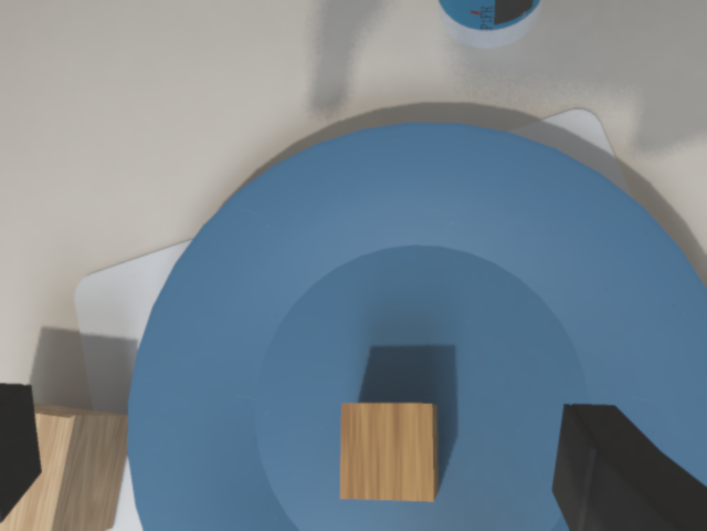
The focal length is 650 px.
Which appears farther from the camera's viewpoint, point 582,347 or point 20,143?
point 20,143

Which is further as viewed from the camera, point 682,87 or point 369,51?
point 369,51

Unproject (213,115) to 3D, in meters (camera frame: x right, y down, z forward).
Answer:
(-0.071, -0.076, 0.331)

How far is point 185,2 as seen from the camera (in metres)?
0.351

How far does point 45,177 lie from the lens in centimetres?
34.1

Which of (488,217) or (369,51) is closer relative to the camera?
(488,217)

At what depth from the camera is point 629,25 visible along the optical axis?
11.92 inches

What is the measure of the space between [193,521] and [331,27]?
0.241m

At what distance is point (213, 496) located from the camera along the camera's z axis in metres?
0.274

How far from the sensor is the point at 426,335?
281 mm

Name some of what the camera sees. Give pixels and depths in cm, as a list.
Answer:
- cube (389, 451): 23.9 cm
- plate (410, 312): 28.4 cm

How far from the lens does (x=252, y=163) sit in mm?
321

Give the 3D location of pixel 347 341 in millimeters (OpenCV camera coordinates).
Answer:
(-3, 33, 286)

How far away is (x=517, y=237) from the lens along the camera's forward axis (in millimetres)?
279

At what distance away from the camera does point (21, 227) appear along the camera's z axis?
337 mm

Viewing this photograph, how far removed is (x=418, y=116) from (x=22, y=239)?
8.28 inches

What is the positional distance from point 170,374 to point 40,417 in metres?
0.053

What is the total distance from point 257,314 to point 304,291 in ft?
0.076
